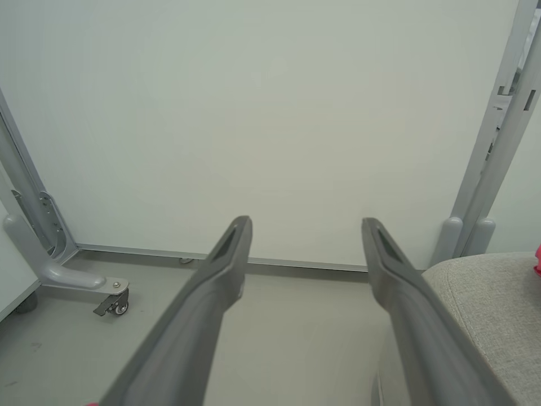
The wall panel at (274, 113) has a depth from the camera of 517 mm.
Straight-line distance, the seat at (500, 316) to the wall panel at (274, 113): 444 mm.
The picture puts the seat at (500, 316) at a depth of 237 mm.
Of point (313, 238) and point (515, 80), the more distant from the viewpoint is point (313, 238).
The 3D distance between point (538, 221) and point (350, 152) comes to 433 mm.
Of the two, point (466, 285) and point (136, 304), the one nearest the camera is point (466, 285).
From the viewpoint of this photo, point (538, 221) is 521 mm away.
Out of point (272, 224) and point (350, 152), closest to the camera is point (350, 152).
